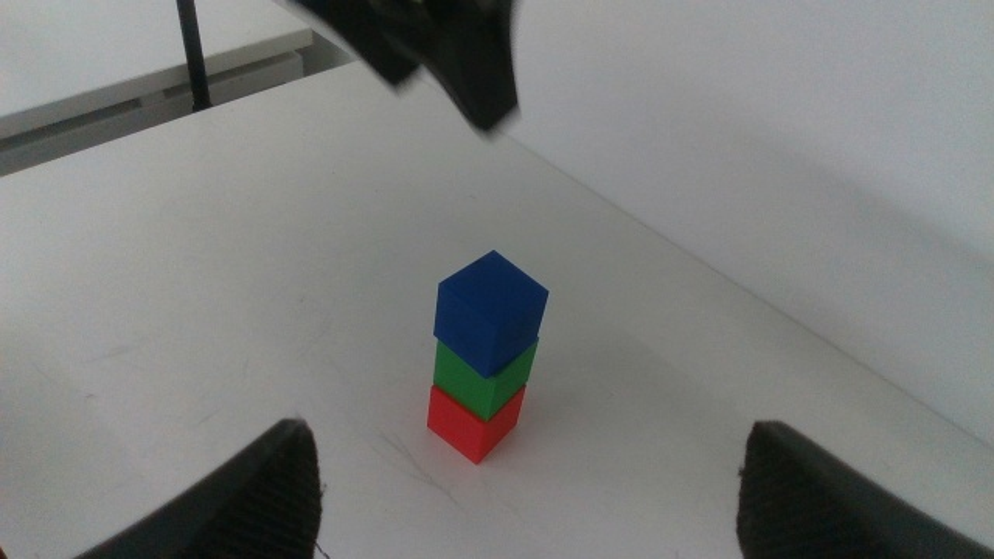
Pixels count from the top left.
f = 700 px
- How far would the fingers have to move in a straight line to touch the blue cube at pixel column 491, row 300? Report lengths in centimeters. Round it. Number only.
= 30
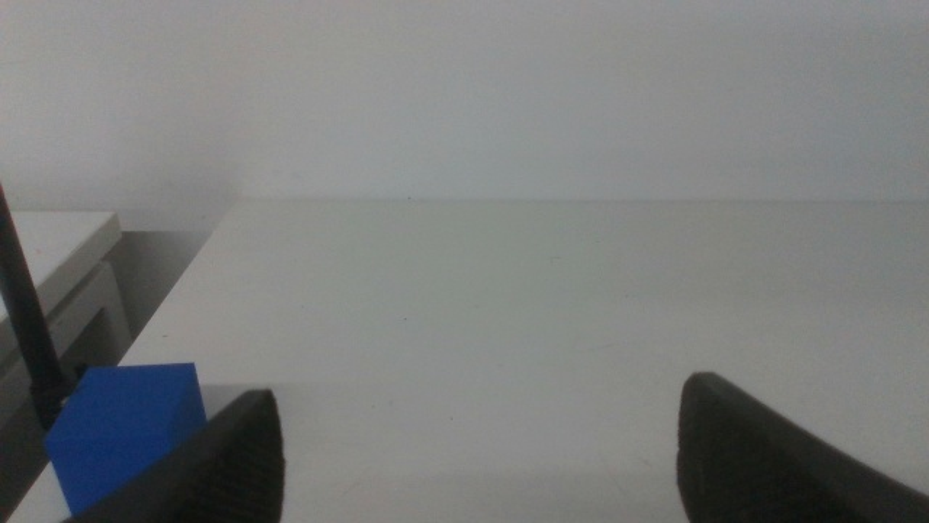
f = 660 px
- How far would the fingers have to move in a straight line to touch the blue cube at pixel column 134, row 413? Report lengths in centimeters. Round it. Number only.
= 24
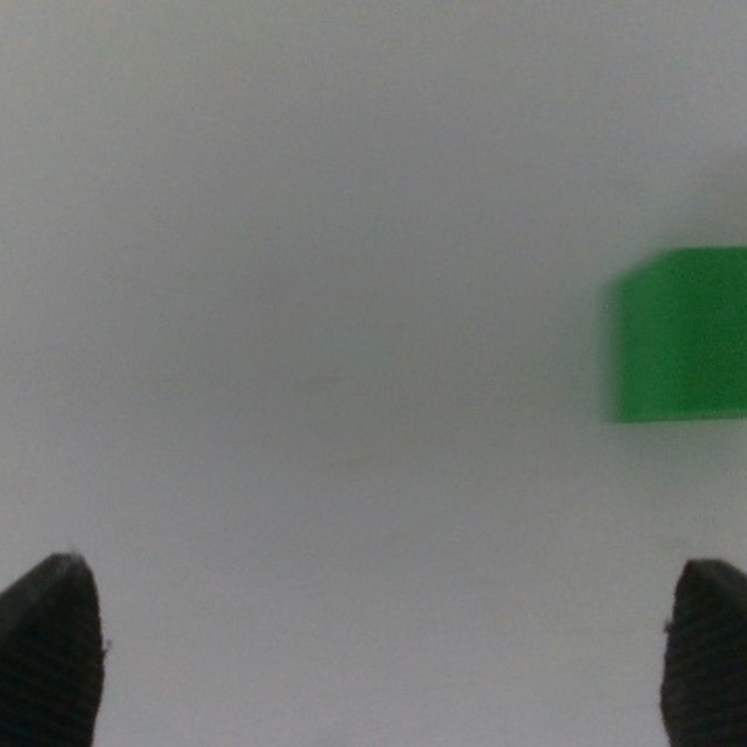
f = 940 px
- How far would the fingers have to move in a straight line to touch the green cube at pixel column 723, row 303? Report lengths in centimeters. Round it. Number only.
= 20
